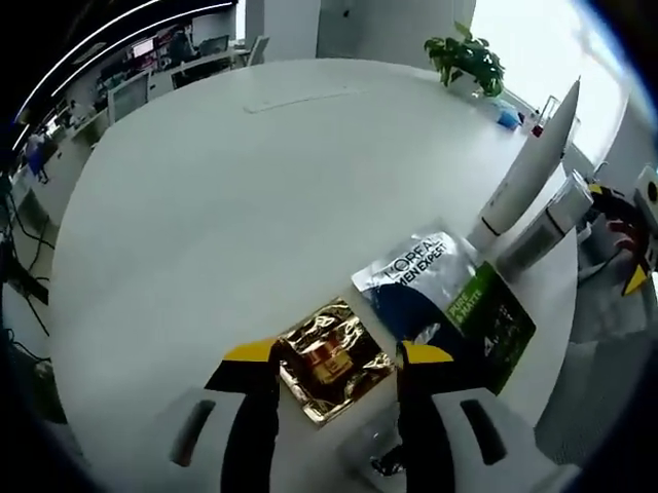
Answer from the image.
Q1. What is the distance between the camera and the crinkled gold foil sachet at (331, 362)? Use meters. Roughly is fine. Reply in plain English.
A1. The range from the camera to the crinkled gold foil sachet at (331, 362) is 0.12 meters.

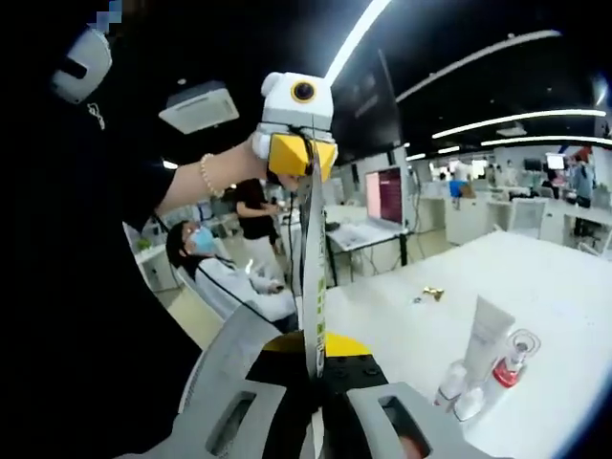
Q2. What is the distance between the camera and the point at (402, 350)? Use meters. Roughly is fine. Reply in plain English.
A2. The range from the camera to the point at (402, 350) is 0.33 meters.

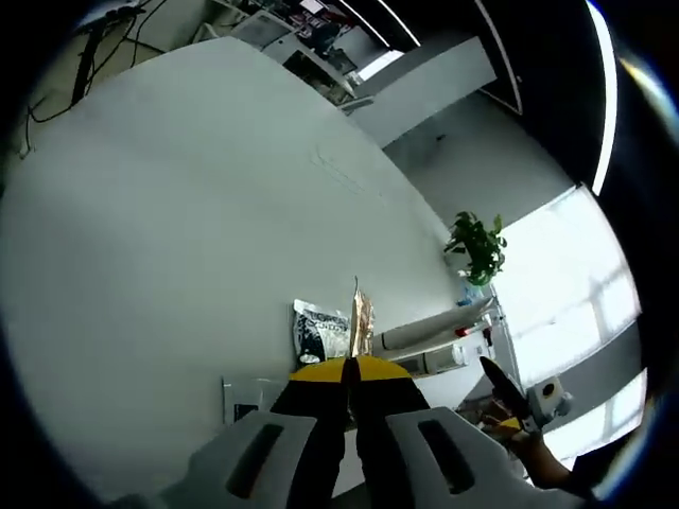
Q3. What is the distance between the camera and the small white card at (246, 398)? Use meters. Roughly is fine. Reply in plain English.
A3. The range from the camera to the small white card at (246, 398) is 0.15 meters.

